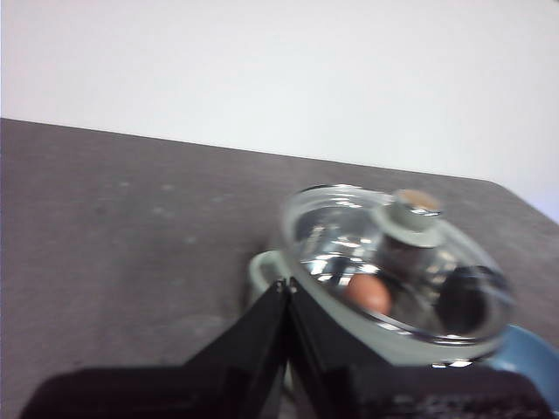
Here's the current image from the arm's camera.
how much further back is the spot at (488, 235) compared to the spot at (53, 330)
Use inches. Answer in JSON.
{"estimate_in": 17.9}
How far does the camera sit from the spot at (411, 186) in inches? Answer in JSON.
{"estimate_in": 37.4}
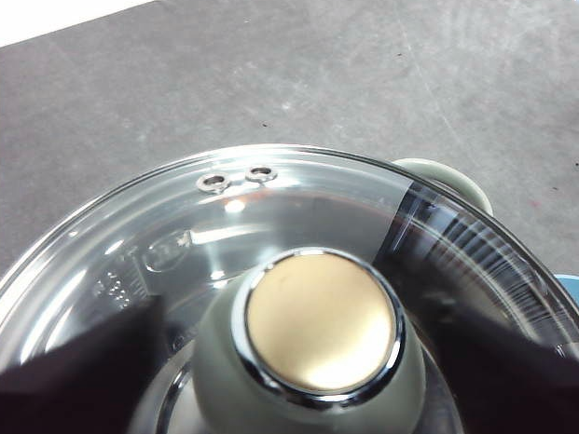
How far does the camera sit from the spot at (230, 305) in inches? Answer in JSON.
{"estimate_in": 4.7}
